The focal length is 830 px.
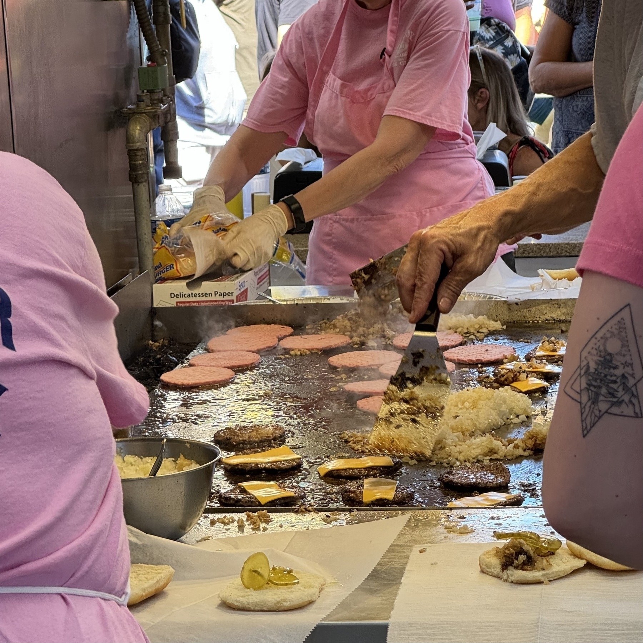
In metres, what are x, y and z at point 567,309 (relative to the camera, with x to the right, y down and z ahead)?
(1.00, -0.05, 3.36)

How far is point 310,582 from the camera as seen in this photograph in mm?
1491

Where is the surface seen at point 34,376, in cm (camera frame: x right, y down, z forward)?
(-36, 7, 104)

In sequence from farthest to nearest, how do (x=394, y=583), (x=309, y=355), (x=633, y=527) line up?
(x=309, y=355) → (x=394, y=583) → (x=633, y=527)

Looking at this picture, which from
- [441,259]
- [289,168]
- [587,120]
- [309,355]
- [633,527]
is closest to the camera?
[633,527]

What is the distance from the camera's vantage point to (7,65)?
223cm

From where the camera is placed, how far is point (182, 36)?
4.52 m

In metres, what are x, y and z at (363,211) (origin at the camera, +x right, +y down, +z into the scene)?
(0.18, -0.48, 3.62)

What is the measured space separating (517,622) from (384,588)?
253mm

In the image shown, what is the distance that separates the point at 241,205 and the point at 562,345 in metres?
4.00

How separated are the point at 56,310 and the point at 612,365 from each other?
681 mm

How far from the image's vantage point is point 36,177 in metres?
1.10

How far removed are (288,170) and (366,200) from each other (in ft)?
6.96

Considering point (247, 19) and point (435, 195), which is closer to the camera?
point (435, 195)

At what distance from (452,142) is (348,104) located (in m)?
0.48

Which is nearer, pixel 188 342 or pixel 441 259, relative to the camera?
pixel 441 259

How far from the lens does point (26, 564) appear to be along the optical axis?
3.45 feet

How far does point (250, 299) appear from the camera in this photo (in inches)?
139

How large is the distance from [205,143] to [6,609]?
7.67 meters

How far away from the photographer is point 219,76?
807cm

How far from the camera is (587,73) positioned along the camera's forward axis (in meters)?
4.47

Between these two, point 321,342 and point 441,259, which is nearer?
point 441,259

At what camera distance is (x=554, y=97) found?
496 centimetres
